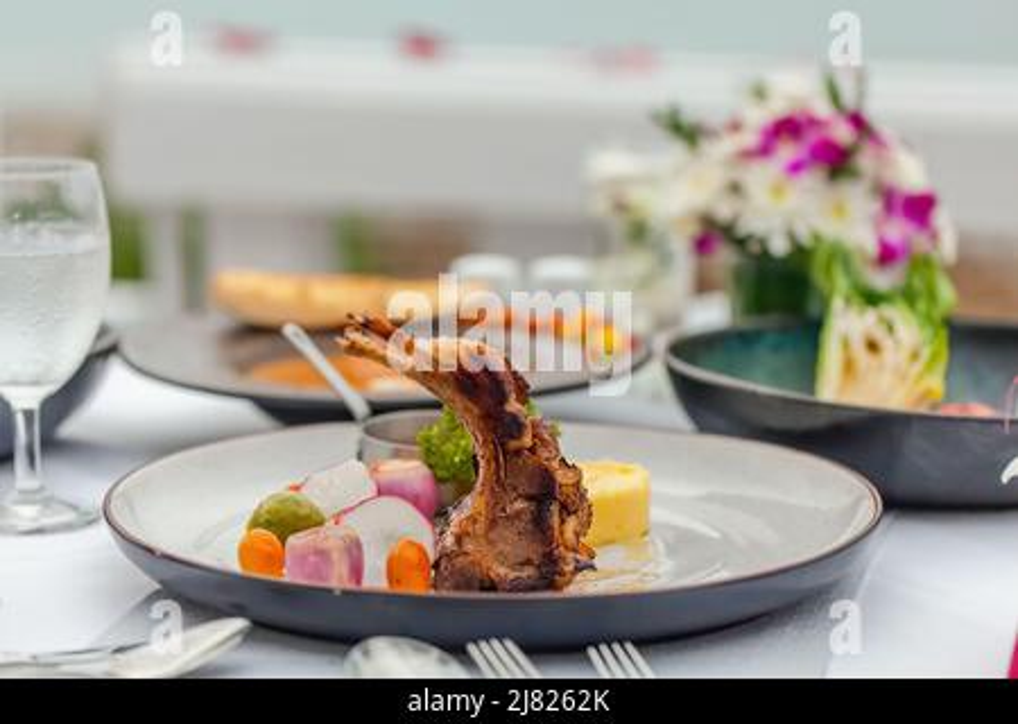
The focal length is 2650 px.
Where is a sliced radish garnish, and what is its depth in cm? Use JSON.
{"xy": [387, 532], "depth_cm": 98.0}
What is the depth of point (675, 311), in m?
1.565
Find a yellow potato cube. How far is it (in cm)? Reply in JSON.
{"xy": [616, 501], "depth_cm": 104.5}
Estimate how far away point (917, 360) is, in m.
1.214
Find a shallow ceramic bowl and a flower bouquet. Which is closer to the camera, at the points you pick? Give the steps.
Shallow ceramic bowl: at (634, 587), depth: about 98.5 cm
Flower bouquet: at (808, 229), depth: about 137.1 cm
Comparison: 98.5 < 137.1
Closer to the camera: shallow ceramic bowl
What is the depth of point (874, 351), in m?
1.217
